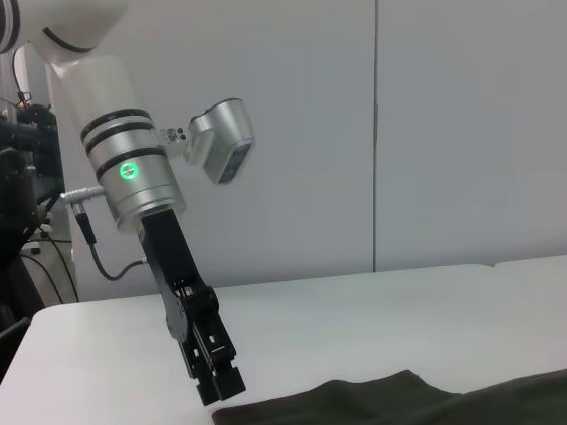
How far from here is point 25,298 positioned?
1670mm

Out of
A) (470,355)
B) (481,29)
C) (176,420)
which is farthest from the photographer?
(481,29)

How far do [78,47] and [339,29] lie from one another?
1.277 ft

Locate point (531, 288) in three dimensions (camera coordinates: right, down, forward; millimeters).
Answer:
(308, 95, 755)

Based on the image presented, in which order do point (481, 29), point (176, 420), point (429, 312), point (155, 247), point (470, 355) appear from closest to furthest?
point (155, 247) < point (176, 420) < point (470, 355) < point (429, 312) < point (481, 29)

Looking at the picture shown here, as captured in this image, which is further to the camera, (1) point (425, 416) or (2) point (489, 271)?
(2) point (489, 271)

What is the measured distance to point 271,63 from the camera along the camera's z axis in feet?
2.478

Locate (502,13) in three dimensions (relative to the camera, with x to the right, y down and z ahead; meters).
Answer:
(0.281, -0.256, 0.788)

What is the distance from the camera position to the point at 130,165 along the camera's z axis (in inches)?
17.39

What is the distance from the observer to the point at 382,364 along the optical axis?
578 millimetres

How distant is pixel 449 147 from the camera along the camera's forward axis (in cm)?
82.5

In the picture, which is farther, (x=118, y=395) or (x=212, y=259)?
(x=212, y=259)

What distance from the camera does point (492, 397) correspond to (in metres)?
0.498

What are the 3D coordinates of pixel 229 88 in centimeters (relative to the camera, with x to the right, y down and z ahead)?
(-6.6, -15.3, 75.6)

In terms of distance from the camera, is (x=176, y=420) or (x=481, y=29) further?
(x=481, y=29)

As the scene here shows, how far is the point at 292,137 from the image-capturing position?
2.575 ft

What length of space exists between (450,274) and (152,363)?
0.421 metres

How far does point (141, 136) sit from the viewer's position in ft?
1.485

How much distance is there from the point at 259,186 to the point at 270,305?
16.2cm

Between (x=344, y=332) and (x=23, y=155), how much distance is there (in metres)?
1.004

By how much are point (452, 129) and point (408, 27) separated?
147 mm

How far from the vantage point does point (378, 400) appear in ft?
1.674

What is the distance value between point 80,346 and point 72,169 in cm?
23.0
